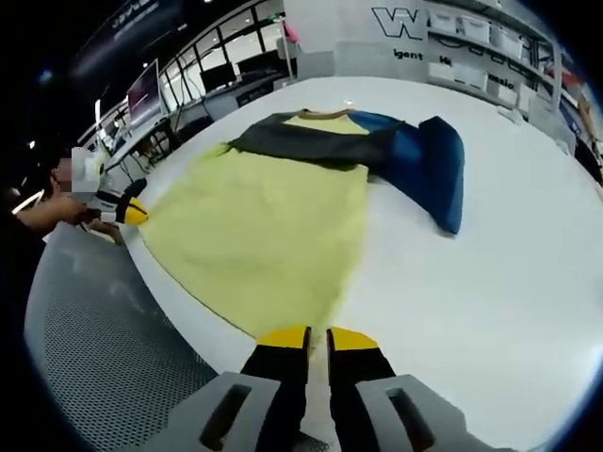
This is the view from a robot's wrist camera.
**How far off is the garment at (264, 226) from whoever took this picture, in inches? Number only.**
7.8

**If I drew a straight line from the blue sleeve at (433, 165) to the grey sleeve at (311, 146), how long would it be, in inches? Number only.**
7.0

**The spot at (425, 209) vs the grey sleeve at (311, 146): is the first one farther from the camera? (Y/N)**
N

**What's the distance between the spot at (449, 377) and the garment at (264, 226), in inches? Number only.**
8.4

**Is it the case that the blue sleeve at (433, 165) lies farther from the camera than the spot at (266, 156)? (Y/N)**
N

